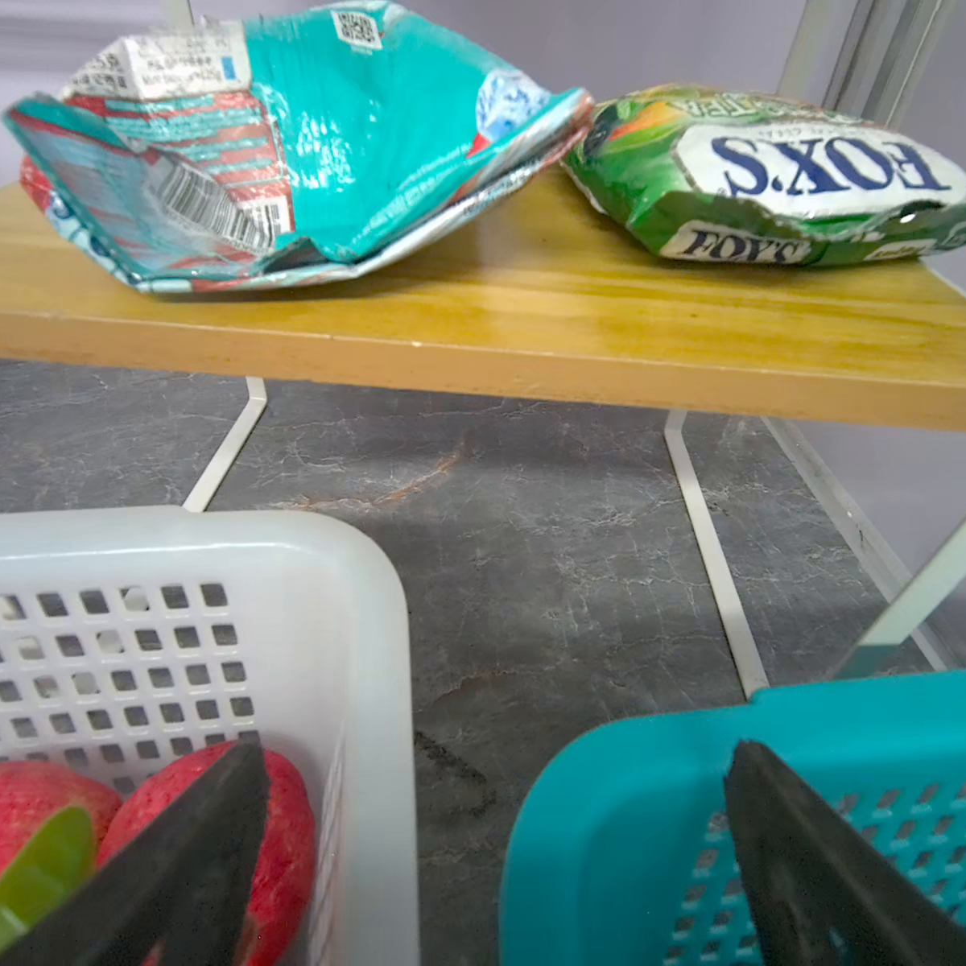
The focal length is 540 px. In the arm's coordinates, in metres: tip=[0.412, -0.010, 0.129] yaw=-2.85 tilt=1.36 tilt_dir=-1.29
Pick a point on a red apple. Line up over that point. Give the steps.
Red apple: at (286, 860)
Spot straight below the gripper: (478, 953)
Offset right in the image: about -0.052 m
Offset up in the image: about 0.008 m
Image right, in the arm's axes = (cos(yaw), sin(yaw)) = (cos(-2.85), sin(-2.85)) = (-0.958, -0.287)
Image up, in the arm's axes = (-sin(yaw), cos(yaw)) = (0.287, -0.958)
Move = offset right * image right + offset up * image up = -0.052 * (-0.958, -0.287) + 0.008 * (0.287, -0.958) = (0.052, 0.007) m
Goal = tip + move = (0.412, -0.010) + (0.052, 0.007) = (0.464, -0.003) m
Distance to move = sqrt(0.052^2 + 0.007^2) = 0.052 m
Lined up before moving (within 0.02 m)? 0.052 >= 0.02, so no
